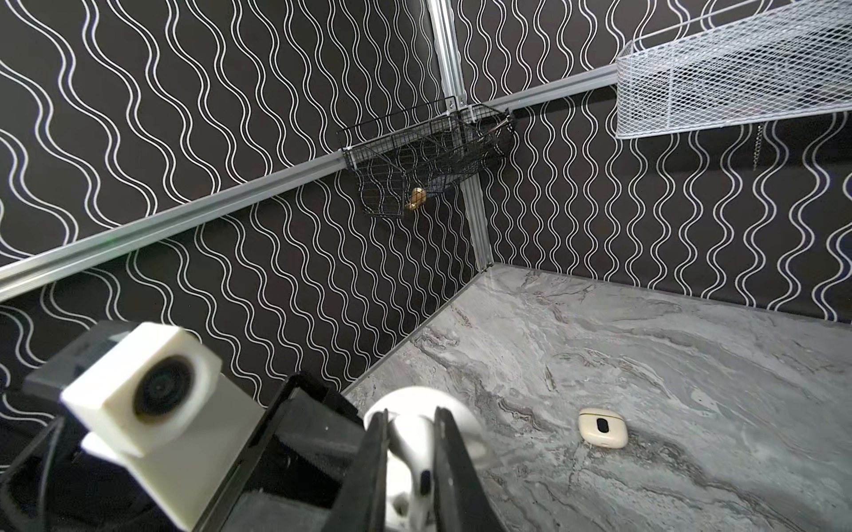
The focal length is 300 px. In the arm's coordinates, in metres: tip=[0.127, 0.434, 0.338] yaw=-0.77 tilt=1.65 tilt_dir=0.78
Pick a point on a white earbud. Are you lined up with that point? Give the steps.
White earbud: at (413, 444)
Going straight down, the gripper lands: below the image
Gap right in the image ≈ 0.005 m
Gap up in the image ≈ -0.014 m, ignoring height (the point only appears above the landing spot because of the viewpoint)
Image right, in the arm's axes = (cos(yaw), sin(yaw)) = (cos(-0.77), sin(-0.77)) = (0.718, -0.696)
Image up, in the arm's axes = (-sin(yaw), cos(yaw)) = (0.696, 0.718)
Move = gap right · image right + gap up · image up = 0.005 · (0.718, -0.696) + (-0.014) · (0.696, 0.718) = (-0.006, -0.014) m
Target = tip + move = (0.127, 0.434) + (-0.006, -0.014) = (0.121, 0.420) m
Length of the move = √((-0.006)² + (-0.014)²) = 0.015 m
Lined up (within 0.02 m)? 0.015 < 0.02, so yes
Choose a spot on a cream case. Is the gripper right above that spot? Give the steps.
Cream case: at (602, 426)
Going straight down, the gripper lands: below the image
Gap right in the image ≈ 0.176 m
Gap up in the image ≈ 0.202 m
Image right, in the arm's axes = (cos(yaw), sin(yaw)) = (cos(-0.77), sin(-0.77)) = (0.718, -0.696)
Image up, in the arm's axes = (-sin(yaw), cos(yaw)) = (0.696, 0.718)
Move = gap right · image right + gap up · image up = 0.176 · (0.718, -0.696) + 0.202 · (0.696, 0.718) = (0.267, 0.023) m
Target = tip + move = (0.127, 0.434) + (0.267, 0.023) = (0.394, 0.457) m
Length of the move = √(0.267² + 0.023²) = 0.268 m
Lined up (within 0.02 m)? 0.268 ≥ 0.02, so no
